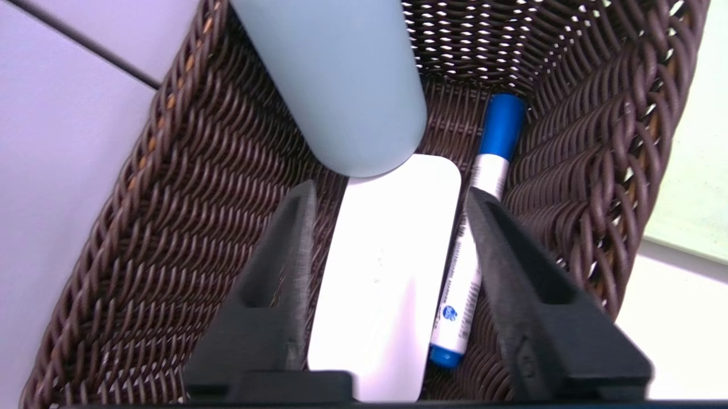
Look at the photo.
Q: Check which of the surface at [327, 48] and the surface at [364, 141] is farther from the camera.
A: the surface at [364, 141]
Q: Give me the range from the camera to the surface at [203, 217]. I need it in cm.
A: approximately 20.0 centimetres
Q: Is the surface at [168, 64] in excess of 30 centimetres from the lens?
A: no
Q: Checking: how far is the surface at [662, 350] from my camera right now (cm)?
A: approximately 18.4 centimetres
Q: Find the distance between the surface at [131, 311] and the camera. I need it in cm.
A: approximately 18.2 centimetres
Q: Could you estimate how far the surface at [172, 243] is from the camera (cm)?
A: approximately 18.9 centimetres
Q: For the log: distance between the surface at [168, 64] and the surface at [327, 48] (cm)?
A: approximately 9.1 centimetres
